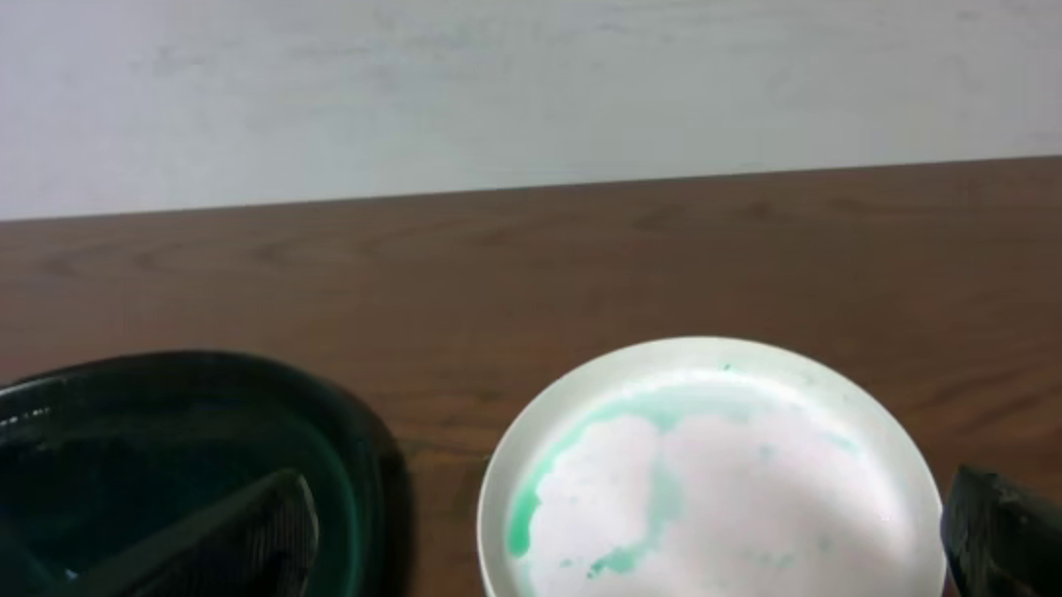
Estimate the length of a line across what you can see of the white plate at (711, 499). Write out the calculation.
Real span: about 19.3 cm
Opposite edges: (481, 491), (937, 491)
Span in pixels = 937 - 481 = 456 px
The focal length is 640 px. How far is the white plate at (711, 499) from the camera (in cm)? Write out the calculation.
Depth = focal length * real span / span in pixels = 640 * 19.3 / 456 = 27.1 cm
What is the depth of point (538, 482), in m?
0.299
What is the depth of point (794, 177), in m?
0.612
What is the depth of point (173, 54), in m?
0.574
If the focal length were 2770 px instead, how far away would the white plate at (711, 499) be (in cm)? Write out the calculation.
Depth = focal length * real span / span in pixels = 2770 * 19.3 / 456 = 117.2 cm
